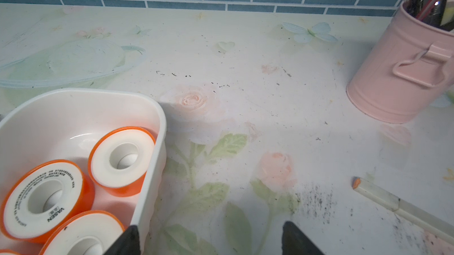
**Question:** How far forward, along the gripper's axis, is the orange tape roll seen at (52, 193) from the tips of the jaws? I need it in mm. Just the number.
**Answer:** 86

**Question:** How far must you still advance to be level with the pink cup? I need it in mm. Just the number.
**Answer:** 152

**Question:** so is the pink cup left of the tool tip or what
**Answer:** no

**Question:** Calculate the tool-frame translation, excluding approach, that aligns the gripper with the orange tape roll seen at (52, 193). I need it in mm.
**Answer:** left 164 / down 67

